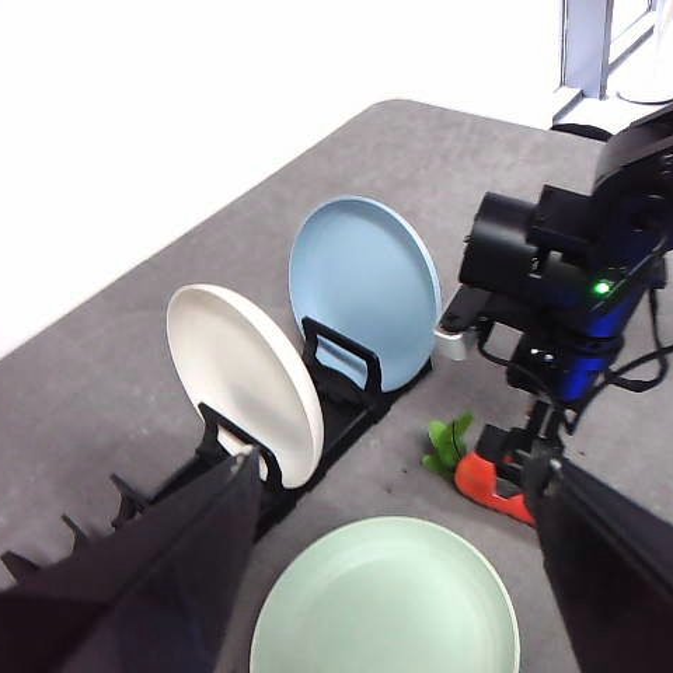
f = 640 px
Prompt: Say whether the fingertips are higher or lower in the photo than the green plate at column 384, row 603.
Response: higher

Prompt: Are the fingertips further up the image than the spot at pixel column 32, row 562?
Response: yep

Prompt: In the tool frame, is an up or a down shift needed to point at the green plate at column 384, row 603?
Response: down

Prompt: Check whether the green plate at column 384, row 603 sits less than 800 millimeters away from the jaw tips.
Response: yep

